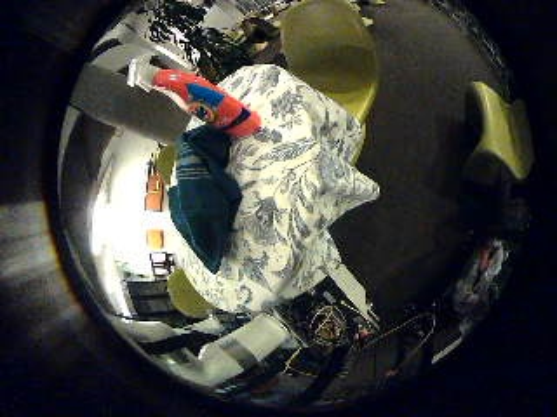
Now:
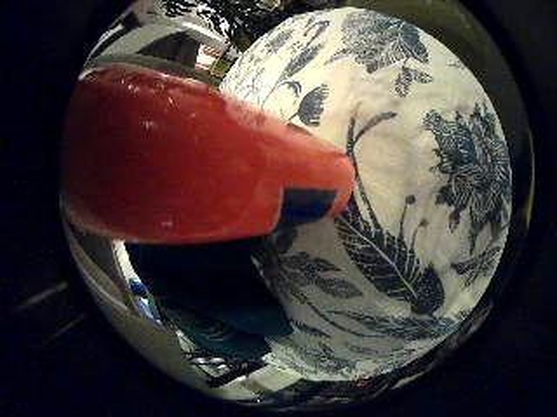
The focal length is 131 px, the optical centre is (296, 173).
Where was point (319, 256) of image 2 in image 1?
[248, 144]
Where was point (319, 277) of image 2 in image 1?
[248, 151]
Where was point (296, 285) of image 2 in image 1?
[242, 162]
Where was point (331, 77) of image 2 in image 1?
[252, 98]
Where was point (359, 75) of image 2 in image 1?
[258, 96]
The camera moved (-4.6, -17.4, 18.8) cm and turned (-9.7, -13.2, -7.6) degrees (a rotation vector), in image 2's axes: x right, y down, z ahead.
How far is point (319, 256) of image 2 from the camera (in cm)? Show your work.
In image 1: (248, 144)
Lens distortion: too large to triangulate
Depth by eye ≈ 8.1 cm
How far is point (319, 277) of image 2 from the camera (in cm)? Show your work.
In image 1: (248, 151)
Lens distortion: too large to triangulate
Depth by eye ≈ 7.8 cm
